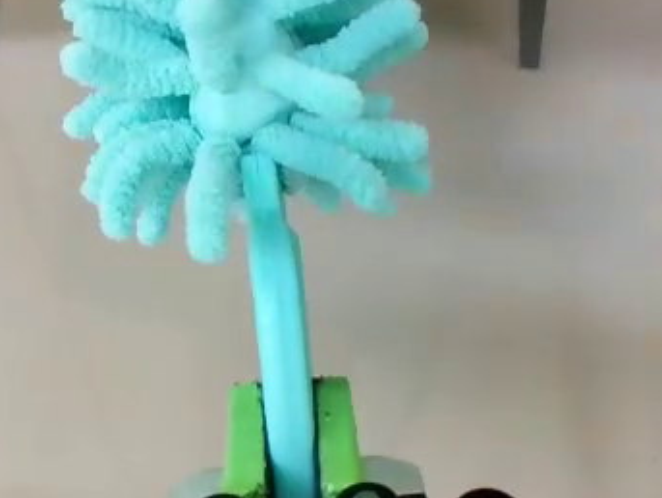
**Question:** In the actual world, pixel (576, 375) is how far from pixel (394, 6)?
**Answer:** 278 millimetres

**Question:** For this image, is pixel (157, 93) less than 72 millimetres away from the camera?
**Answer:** No

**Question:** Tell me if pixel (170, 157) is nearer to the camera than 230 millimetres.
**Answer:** Yes

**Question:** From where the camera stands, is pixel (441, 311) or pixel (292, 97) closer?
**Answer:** Pixel (292, 97)

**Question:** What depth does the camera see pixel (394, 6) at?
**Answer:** 123 millimetres

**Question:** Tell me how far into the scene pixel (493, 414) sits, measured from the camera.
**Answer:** 369 millimetres

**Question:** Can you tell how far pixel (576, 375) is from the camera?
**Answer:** 350 millimetres

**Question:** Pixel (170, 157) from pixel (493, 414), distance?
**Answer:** 291 millimetres

